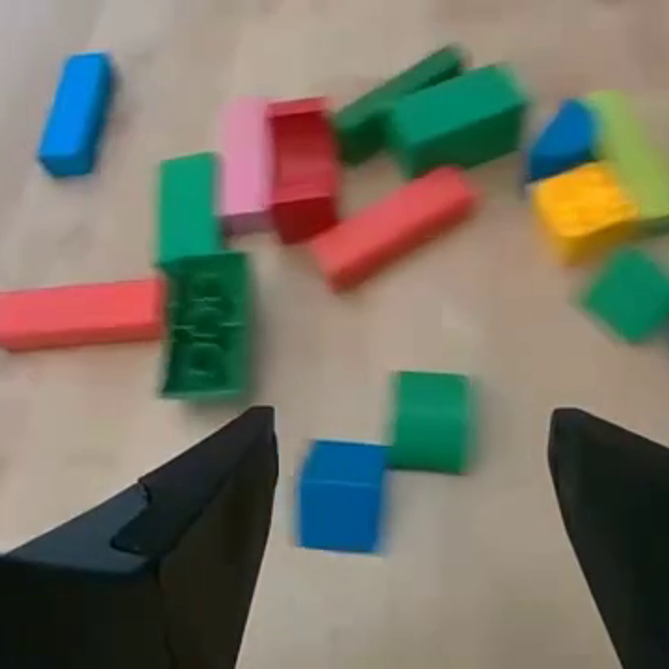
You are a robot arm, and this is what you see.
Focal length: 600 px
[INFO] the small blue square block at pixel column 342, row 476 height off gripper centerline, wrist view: Down 6 cm.
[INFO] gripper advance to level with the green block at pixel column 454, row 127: 19 cm.
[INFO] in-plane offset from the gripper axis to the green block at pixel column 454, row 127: Right 3 cm, then up 5 cm.
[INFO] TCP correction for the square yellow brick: Right 8 cm, then up 2 cm.
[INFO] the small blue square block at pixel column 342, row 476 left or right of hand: Left.
